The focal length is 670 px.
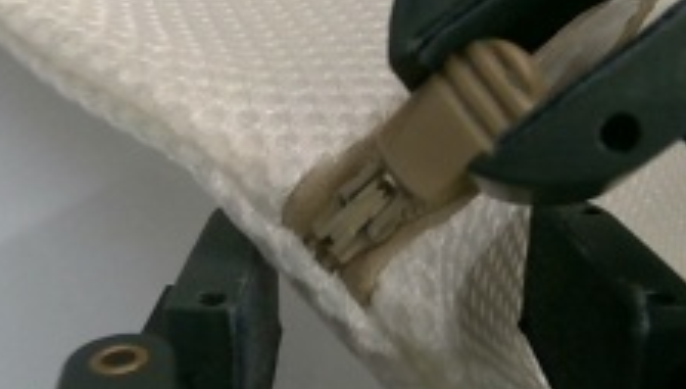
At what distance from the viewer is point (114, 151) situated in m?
0.136

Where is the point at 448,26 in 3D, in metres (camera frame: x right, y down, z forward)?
(0.010, -0.015, 0.061)

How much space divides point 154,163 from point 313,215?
7.1cm

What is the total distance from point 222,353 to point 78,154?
0.082 metres

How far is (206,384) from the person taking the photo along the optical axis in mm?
67

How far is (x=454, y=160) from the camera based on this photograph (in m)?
0.064

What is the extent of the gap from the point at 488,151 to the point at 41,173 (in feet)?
0.322

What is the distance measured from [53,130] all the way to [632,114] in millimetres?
114

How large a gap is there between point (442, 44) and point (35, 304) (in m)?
0.090

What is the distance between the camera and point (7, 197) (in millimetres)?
123

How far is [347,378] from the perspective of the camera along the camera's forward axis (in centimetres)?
13.3

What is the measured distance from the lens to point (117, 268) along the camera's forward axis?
126mm

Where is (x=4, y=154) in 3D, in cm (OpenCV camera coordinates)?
(-6.5, -0.8, 12.6)

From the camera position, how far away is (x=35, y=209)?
4.89 inches

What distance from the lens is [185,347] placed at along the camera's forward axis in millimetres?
66

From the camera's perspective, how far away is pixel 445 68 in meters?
0.064

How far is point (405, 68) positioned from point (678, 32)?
0.023 metres

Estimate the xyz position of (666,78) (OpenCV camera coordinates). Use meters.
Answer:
(0.026, -0.009, 0.054)
